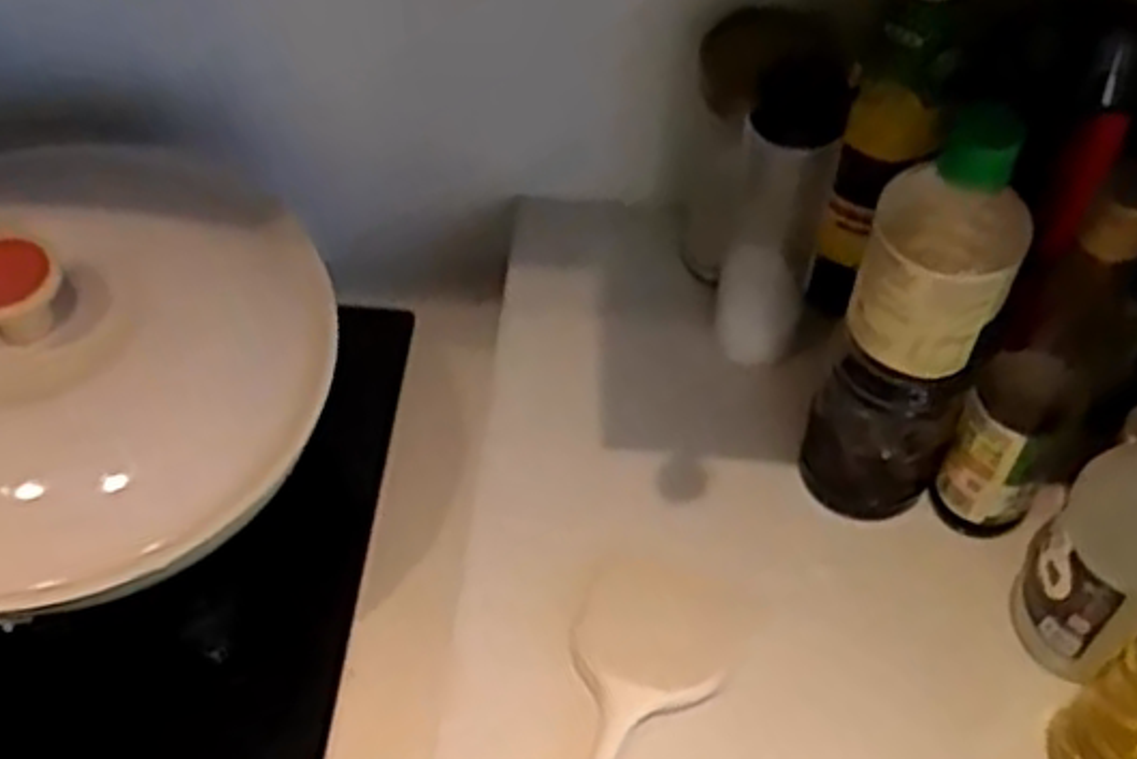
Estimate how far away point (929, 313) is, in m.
0.650
